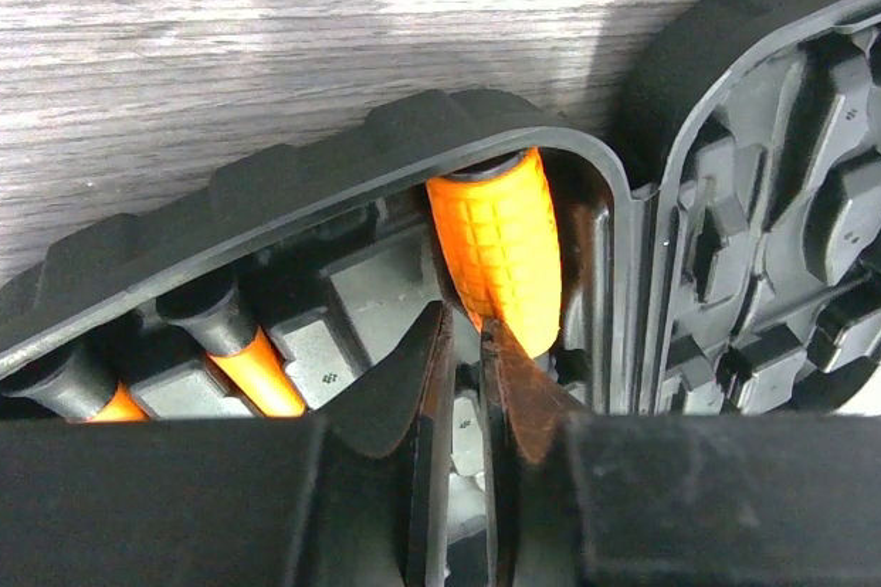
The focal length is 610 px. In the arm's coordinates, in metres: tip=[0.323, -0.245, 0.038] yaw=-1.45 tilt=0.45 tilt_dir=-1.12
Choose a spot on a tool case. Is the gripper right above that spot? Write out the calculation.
Tool case: pixel (839, 97)
Going straight down, the gripper lands at: (461, 317)
Error right in the picture ≈ 0.111 m
Error up in the picture ≈ 0.035 m
Picture right, in the arm's axes = (cos(yaw), sin(yaw)) = (cos(-1.45), sin(-1.45)) = (0.121, -0.993)
Picture up, in the arm's axes = (-sin(yaw), cos(yaw)) = (0.993, 0.121)
Move = error right × picture right + error up × picture up = 0.111 × (0.121, -0.993) + 0.035 × (0.993, 0.121) = (0.048, -0.106) m
Target = tip + move = (0.323, -0.245) + (0.048, -0.106) = (0.371, -0.351) m
Distance to move = √(0.048² + (-0.106)²) = 0.116 m
Lined up (within 0.02 m)? 0.116 ≥ 0.02, so no
